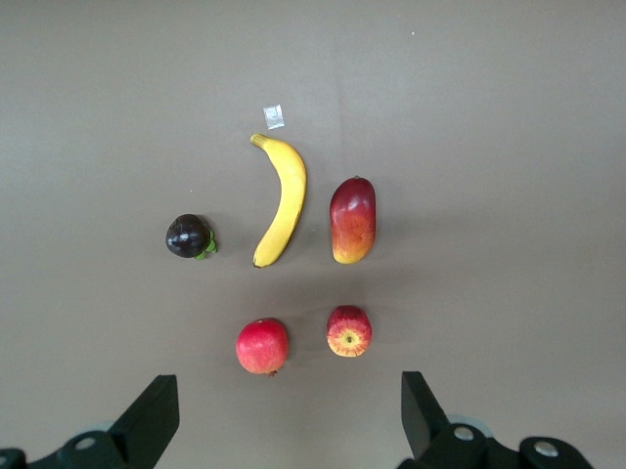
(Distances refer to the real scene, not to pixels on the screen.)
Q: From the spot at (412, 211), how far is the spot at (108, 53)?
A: 19.0 inches
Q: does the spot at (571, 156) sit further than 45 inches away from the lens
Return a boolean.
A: False
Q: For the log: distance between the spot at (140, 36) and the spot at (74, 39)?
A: 3.7 inches
